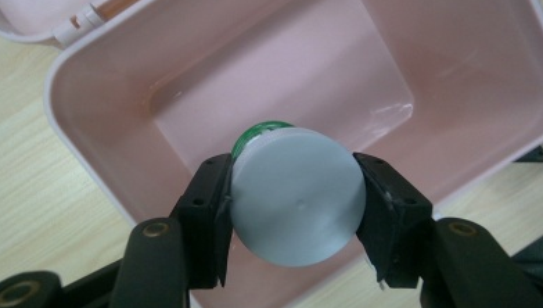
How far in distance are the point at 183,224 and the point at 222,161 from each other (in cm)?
3.1

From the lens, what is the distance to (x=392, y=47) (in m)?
0.260

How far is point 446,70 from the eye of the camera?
22.0 cm

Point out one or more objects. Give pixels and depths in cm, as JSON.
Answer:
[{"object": "open pink box", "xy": [108, 81], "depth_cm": 17.5}, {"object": "grey-white cap", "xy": [295, 193], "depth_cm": 8.9}]

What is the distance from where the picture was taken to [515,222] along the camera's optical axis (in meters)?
0.309

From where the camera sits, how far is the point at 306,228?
9.0 cm

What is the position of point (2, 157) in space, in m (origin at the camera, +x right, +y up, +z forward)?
(-0.223, -0.003, 0.241)

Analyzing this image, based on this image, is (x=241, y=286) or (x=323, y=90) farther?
(x=323, y=90)

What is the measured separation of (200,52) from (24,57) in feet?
0.454

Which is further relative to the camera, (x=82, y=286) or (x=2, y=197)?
(x=2, y=197)

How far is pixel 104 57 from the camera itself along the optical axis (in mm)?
146

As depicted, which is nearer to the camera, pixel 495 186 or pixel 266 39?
pixel 266 39

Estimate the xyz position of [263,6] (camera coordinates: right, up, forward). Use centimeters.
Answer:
(-0.6, 12.0, 24.6)

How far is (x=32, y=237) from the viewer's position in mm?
253

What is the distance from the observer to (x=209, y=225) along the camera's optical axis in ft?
0.239

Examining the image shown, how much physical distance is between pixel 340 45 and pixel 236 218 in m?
0.215

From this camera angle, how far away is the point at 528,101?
170mm

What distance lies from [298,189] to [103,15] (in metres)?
0.114
